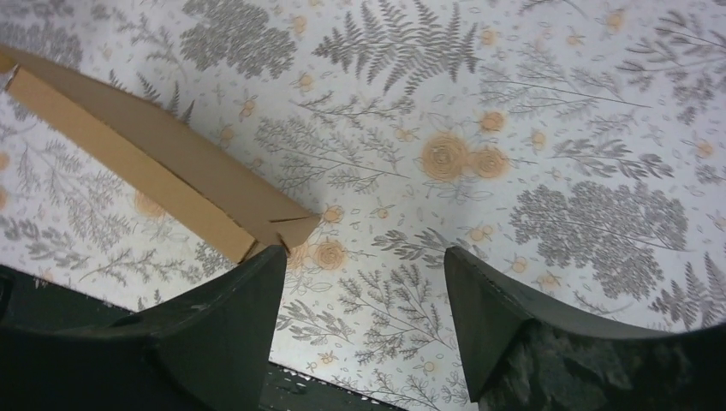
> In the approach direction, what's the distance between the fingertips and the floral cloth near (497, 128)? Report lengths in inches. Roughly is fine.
8 in or so.
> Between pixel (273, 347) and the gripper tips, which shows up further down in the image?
In the image, pixel (273, 347) appears further down.
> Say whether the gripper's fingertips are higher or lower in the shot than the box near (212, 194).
The gripper's fingertips are lower in the shot.
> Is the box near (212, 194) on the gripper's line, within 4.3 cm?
nope
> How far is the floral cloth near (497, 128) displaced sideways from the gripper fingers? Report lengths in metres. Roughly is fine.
Should be 0.12 m to the right.
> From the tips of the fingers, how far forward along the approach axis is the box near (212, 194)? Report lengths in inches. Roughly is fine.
Still 3 in.
